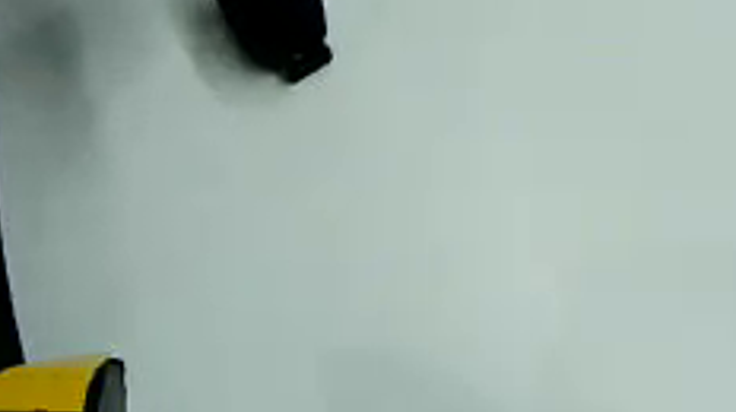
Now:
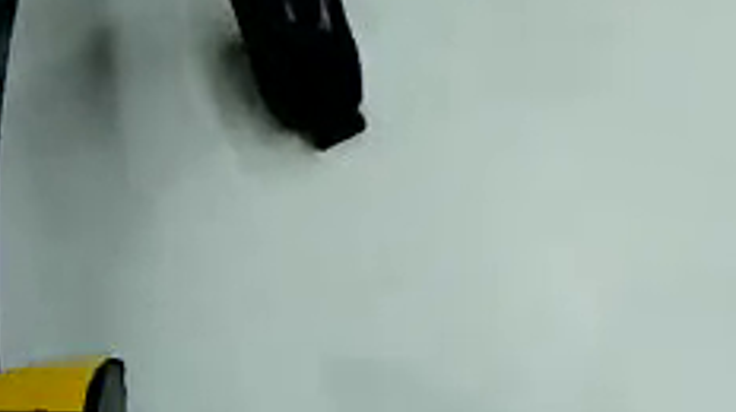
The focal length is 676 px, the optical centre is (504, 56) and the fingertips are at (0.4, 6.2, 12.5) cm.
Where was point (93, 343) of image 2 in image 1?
[95, 337]
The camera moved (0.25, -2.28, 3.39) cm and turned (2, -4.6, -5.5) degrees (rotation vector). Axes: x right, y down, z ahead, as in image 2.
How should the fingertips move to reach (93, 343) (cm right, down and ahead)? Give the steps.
Match in image 1: (95, 337)
Lens distortion: too large to triangulate
Estimated depth ≈ 20.3 cm
Right of the camera ≈ -15.5 cm
Down from the camera ≈ 10.8 cm
From the fingertips = (right, down, depth) − fingertips = (-15.5, 10.8, 20.3) − (0.4, 6.2, 12.5) = (-15.9, 4.6, 7.8) cm
Is that point where the fingertips would close? no
